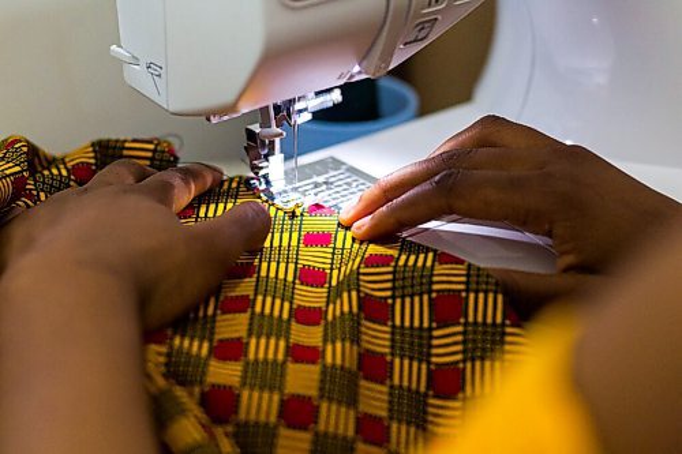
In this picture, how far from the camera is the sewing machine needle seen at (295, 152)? 539 millimeters
